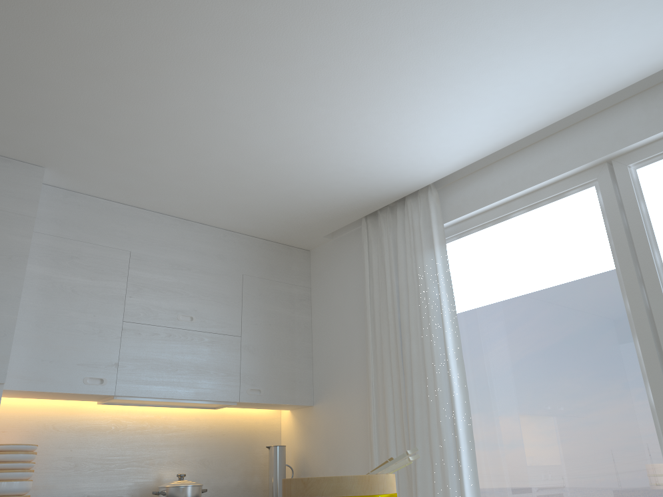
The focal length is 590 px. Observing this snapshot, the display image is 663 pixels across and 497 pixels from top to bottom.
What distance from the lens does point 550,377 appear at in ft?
9.72

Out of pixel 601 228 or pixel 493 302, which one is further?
pixel 493 302

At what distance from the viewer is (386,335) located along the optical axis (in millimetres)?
3675

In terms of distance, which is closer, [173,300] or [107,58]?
[107,58]

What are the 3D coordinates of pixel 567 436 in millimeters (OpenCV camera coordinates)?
(1115, 884, 2844)

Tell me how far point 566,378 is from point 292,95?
1890 millimetres

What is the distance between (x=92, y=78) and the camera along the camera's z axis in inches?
99.2

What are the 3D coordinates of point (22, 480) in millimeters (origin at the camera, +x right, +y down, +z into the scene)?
(-1544, 1156, 3033)

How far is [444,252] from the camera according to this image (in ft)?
11.5

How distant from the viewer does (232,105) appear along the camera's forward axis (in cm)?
275

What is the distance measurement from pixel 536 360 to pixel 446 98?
1400 millimetres

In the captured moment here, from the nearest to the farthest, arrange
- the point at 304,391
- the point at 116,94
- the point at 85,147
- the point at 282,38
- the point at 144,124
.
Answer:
the point at 282,38
the point at 116,94
the point at 144,124
the point at 85,147
the point at 304,391

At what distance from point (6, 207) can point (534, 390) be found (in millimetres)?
2847

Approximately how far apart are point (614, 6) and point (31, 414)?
354 cm

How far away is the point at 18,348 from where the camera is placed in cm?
308

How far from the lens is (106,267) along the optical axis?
3504mm

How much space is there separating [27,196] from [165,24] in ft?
4.72

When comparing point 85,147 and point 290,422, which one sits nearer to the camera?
point 85,147

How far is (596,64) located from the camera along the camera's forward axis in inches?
101

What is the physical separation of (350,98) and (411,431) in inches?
72.6

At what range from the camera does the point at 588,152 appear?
2.93 metres

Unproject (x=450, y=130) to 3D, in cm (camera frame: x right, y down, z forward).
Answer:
(62, -61, 303)

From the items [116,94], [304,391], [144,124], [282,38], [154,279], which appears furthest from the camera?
[304,391]
